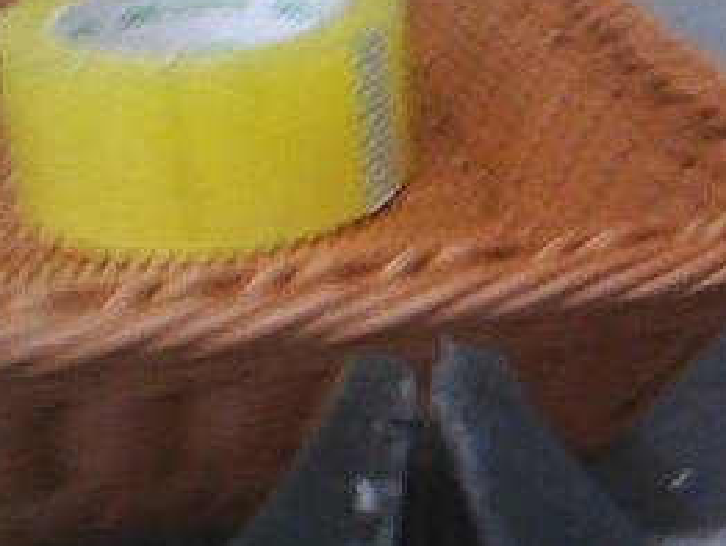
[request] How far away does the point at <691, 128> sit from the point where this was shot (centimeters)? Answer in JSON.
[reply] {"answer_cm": 28.0}
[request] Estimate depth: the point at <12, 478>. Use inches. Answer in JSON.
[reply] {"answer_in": 9.1}
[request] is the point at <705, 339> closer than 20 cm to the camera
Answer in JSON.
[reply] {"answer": false}
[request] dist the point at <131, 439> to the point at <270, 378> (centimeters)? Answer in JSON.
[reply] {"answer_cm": 2.7}
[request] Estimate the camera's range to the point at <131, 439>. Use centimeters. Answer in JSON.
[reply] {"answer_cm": 22.7}
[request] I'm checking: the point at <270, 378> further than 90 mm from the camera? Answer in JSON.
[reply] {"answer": true}
